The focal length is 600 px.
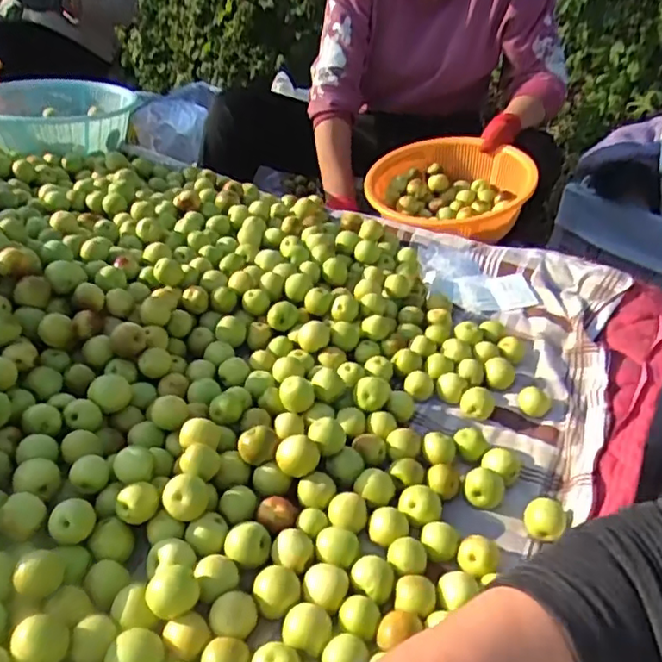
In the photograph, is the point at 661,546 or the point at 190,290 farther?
the point at 190,290

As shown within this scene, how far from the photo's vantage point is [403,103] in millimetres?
1211

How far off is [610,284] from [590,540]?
0.539m

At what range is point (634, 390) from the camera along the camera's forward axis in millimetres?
608

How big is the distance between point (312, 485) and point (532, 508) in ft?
0.607

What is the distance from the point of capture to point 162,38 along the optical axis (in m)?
2.447

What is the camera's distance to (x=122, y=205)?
2.767 feet

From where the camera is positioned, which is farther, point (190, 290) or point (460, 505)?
point (190, 290)

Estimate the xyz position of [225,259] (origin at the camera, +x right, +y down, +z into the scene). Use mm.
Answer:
(-131, -89, 749)

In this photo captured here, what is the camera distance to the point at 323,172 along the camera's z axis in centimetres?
123.6

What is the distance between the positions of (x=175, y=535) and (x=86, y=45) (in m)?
1.504

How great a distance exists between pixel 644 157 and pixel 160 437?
52.30 inches

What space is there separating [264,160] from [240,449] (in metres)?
0.921

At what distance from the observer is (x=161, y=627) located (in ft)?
1.366

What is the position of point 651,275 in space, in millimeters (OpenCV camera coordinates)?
(748, -130, 1408)

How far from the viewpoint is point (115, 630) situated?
0.411 meters

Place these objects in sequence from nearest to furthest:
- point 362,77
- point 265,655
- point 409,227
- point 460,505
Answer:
point 265,655 < point 460,505 < point 409,227 < point 362,77

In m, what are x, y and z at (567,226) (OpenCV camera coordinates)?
(0.612, -0.271, 1.560)

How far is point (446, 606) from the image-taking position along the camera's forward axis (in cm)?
43.9

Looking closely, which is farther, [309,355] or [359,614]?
[309,355]

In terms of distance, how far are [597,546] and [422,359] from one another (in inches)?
13.89

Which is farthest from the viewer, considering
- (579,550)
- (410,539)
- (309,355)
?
(309,355)

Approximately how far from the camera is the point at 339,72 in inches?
43.68
